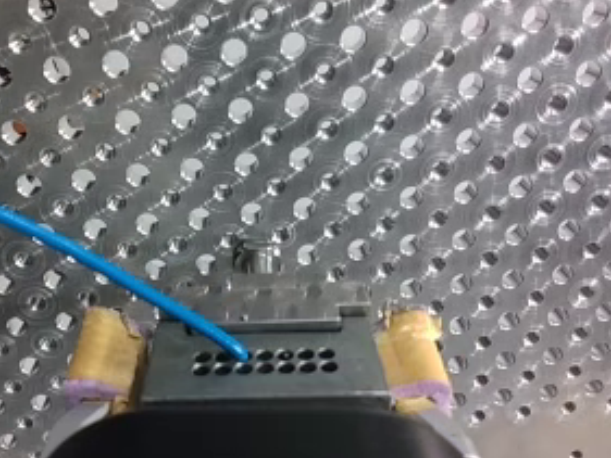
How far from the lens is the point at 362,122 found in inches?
9.21

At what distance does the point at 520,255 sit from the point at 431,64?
0.086 metres

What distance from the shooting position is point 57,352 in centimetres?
26.4

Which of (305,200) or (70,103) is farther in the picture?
(305,200)

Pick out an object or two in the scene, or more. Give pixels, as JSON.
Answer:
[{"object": "cable", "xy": [5, 215]}, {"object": "black connector", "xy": [259, 370]}]

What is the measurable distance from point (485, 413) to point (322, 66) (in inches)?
6.83

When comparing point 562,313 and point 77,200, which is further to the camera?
point 562,313

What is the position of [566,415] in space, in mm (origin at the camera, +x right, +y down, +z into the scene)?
(116, 84, 304)

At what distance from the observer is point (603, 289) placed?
0.902ft

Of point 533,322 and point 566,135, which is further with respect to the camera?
point 533,322

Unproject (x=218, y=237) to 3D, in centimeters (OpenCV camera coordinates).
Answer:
(-3.3, 0.3, 24.9)

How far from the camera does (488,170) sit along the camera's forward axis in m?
0.247

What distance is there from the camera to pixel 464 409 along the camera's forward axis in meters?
0.297

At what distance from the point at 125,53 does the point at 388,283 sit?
0.132 m

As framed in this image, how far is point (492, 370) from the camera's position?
28.9 cm

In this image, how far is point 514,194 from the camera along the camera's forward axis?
9.93 inches

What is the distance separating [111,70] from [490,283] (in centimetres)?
16.6

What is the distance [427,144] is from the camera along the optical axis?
24.0cm
